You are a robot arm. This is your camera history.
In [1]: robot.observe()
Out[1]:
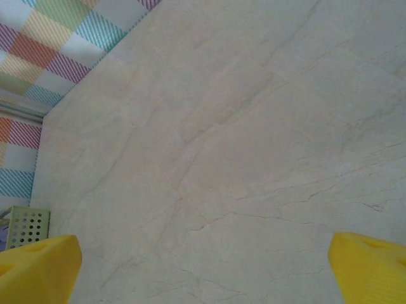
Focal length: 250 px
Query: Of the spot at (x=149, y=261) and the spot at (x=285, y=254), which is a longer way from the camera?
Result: spot at (x=149, y=261)
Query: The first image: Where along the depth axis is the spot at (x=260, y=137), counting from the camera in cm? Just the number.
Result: 28.8
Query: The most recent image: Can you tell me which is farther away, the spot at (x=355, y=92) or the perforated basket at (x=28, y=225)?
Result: perforated basket at (x=28, y=225)
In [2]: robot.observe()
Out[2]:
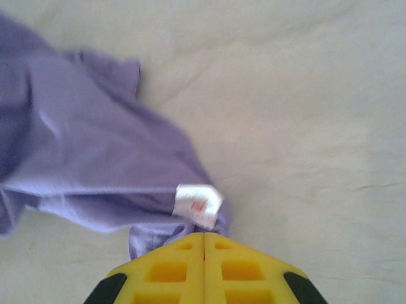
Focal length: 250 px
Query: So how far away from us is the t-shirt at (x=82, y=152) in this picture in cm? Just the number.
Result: 16.7
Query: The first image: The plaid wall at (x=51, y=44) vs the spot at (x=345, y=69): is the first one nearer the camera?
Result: no
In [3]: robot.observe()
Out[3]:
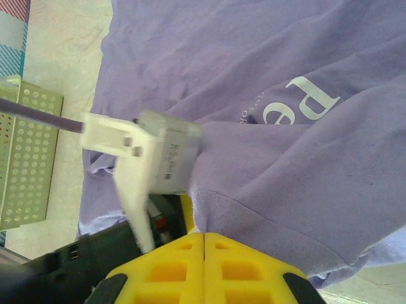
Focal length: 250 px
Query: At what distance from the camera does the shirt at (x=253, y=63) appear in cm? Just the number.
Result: 27.5
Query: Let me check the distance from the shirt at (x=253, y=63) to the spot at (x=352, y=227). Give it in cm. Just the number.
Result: 20.2
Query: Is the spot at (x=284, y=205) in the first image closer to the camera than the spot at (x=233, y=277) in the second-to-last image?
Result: no
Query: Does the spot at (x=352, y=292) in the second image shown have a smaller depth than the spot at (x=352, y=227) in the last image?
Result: no
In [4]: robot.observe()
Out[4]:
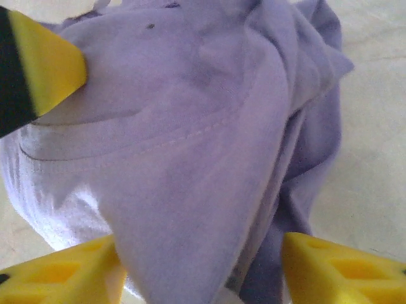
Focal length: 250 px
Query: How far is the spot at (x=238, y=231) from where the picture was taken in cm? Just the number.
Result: 6.9
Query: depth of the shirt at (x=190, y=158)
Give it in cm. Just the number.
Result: 7.8
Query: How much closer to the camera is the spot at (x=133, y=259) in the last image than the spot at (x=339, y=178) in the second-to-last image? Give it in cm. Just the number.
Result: 6.9
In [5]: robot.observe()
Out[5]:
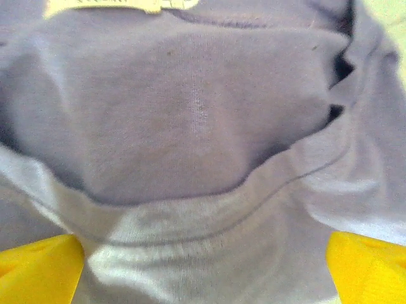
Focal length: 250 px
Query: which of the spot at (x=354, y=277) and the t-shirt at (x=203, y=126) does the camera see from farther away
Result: t-shirt at (x=203, y=126)
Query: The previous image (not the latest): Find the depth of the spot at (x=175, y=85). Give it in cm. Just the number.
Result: 9.1
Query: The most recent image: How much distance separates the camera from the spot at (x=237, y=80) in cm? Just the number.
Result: 14.2
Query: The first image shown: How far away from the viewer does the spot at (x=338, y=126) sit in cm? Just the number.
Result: 23.7
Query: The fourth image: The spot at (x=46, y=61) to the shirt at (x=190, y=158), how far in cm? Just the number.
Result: 6.4
